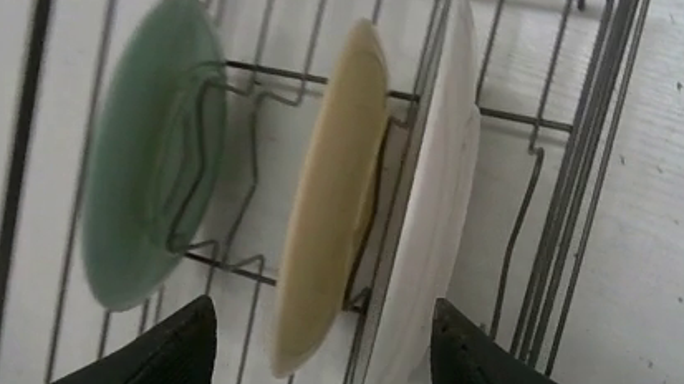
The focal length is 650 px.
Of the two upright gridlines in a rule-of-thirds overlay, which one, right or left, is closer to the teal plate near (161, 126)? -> left
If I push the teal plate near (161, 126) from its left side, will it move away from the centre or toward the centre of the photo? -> toward the centre
